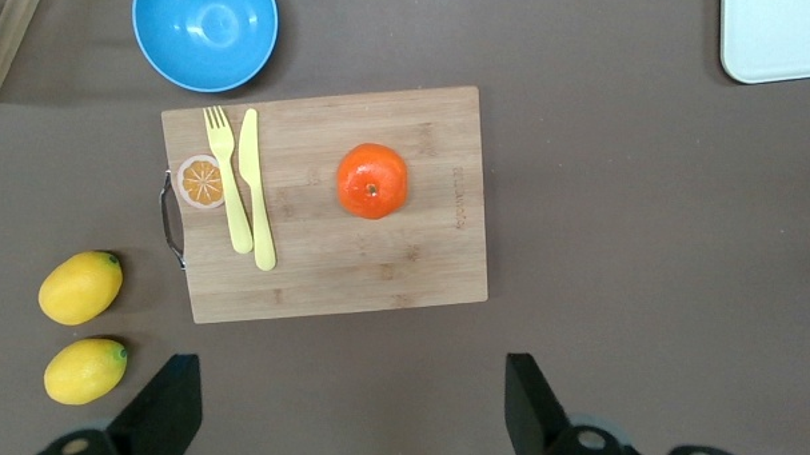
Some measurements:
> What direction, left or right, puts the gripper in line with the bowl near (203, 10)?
Left
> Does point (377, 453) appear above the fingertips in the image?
No
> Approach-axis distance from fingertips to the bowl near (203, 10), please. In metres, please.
0.363 metres
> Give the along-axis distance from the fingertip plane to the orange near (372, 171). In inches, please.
12.9 inches
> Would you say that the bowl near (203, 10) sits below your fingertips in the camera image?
No
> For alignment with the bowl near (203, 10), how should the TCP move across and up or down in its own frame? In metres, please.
Left: 0.172 metres and up: 0.189 metres
